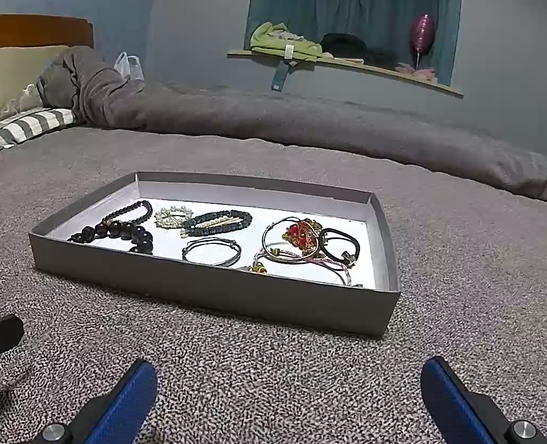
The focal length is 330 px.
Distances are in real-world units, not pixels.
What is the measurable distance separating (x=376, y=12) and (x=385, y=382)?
9.687 ft

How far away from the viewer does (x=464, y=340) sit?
0.615 feet

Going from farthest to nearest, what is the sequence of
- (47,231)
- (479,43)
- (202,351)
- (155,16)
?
1. (155,16)
2. (479,43)
3. (47,231)
4. (202,351)

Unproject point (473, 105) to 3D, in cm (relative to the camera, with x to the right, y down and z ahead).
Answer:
(136.9, -87.0, 189.5)

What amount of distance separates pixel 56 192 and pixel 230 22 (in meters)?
2.089

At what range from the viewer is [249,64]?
2.100 m

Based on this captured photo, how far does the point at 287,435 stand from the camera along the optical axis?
0.124 m

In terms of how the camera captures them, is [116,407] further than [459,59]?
No

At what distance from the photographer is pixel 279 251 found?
28.7 cm

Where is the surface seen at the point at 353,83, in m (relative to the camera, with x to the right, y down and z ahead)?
(0.525, -0.951, 2.038)

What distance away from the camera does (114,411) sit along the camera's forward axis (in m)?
0.070

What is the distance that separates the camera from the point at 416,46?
2253 millimetres

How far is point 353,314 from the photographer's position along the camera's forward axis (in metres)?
0.189

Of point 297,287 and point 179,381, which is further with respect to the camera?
point 297,287

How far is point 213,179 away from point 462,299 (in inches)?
11.44

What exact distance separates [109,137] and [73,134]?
0.633 ft

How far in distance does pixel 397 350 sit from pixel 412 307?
5.5 centimetres

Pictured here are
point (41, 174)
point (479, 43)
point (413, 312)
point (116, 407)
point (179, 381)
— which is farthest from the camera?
point (479, 43)

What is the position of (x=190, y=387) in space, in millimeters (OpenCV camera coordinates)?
(-43, 82, 147)

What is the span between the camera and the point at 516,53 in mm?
1636

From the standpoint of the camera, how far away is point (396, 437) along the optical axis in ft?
0.392

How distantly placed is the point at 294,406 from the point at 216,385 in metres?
0.041

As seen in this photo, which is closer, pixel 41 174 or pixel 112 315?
pixel 112 315
